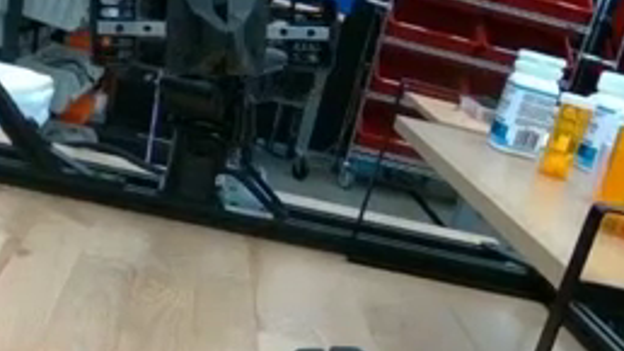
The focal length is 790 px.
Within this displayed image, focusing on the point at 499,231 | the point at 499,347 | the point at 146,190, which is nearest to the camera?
the point at 499,231

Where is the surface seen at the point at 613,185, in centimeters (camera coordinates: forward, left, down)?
(46.2, -17.0, 0.7)

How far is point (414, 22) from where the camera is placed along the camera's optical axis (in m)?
4.540

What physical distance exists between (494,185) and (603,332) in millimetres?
265

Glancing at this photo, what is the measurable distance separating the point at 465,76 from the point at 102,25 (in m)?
4.130

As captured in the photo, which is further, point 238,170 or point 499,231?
point 238,170

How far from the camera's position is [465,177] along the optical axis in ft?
1.713

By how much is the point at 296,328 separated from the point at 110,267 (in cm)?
15.2

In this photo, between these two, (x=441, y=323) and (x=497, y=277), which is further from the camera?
(x=497, y=277)

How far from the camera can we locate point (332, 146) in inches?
187.02

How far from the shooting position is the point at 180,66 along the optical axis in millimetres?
563

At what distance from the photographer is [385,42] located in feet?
14.753

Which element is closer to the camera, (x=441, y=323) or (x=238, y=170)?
(x=441, y=323)

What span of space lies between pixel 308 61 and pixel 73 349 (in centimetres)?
28.1

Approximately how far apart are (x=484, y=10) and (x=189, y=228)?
3961 mm

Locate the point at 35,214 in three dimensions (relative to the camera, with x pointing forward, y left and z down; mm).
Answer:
(664, 241, 34)

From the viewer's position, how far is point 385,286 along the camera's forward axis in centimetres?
71.8

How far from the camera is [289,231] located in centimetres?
76.6

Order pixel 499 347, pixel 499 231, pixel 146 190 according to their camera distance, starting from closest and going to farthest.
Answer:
pixel 499 231, pixel 499 347, pixel 146 190

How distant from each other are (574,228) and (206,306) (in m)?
0.269

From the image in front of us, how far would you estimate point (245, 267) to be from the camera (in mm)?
674

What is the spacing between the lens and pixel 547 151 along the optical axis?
2.009ft

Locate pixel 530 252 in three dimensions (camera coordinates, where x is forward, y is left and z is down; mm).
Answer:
(404, -110, 40)
